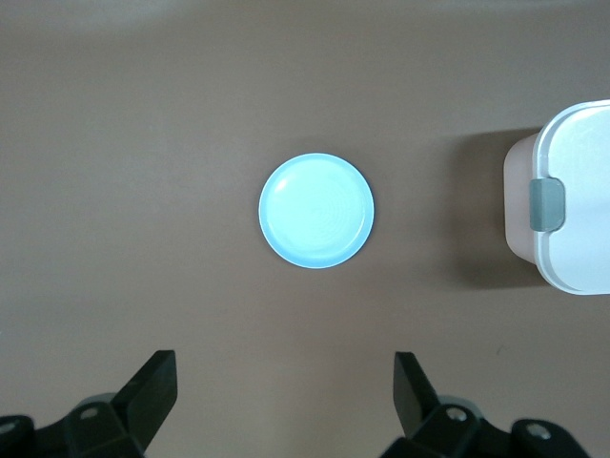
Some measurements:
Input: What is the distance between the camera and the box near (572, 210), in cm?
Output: Around 45 cm
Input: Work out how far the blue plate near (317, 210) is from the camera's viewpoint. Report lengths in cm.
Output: Around 61 cm
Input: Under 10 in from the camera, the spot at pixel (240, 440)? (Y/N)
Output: N
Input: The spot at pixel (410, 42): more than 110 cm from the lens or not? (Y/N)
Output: N
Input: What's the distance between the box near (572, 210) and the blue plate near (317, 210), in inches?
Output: Around 14 in
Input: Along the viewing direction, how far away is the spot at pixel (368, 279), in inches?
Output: Around 25 in
